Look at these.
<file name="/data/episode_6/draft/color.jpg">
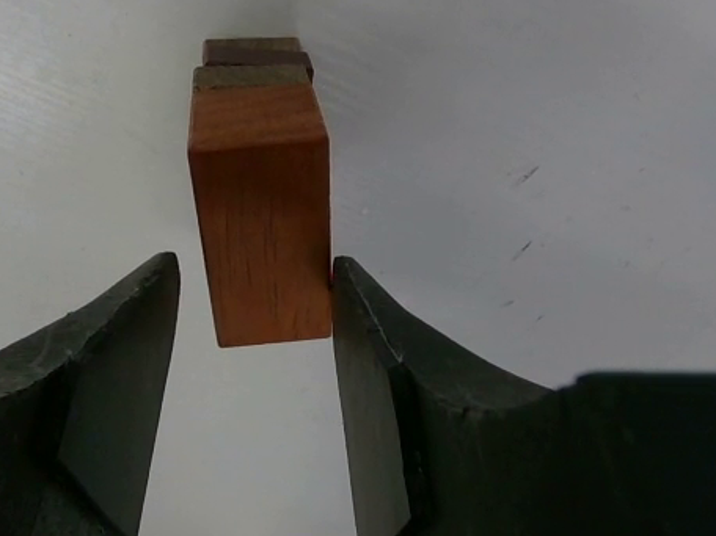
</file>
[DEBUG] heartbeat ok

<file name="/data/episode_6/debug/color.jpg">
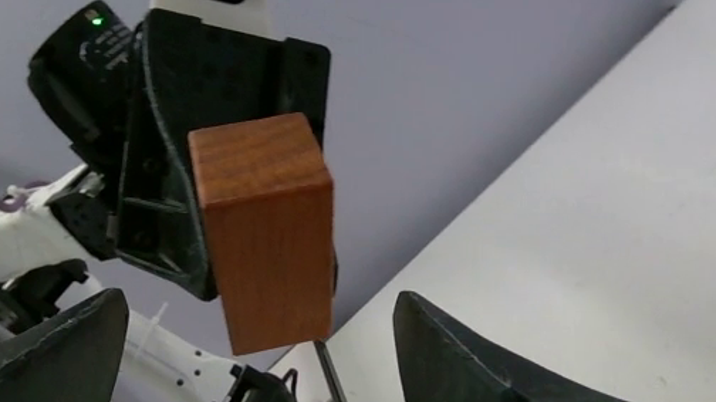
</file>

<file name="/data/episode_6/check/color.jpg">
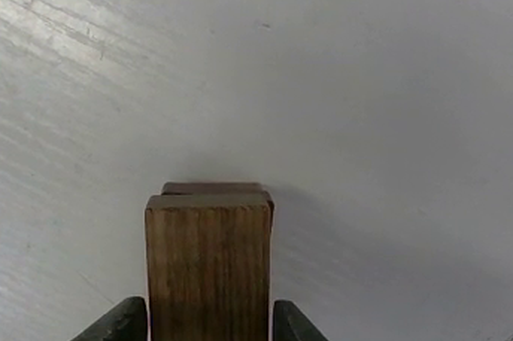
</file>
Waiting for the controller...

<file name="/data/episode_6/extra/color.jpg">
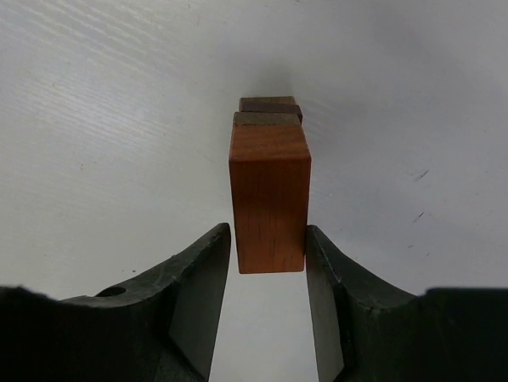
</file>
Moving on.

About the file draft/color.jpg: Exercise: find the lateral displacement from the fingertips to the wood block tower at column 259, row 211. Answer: Right 0.2 cm
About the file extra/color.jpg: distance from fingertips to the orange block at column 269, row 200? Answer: 2.5 cm
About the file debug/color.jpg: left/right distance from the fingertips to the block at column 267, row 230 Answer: Right 0.3 cm
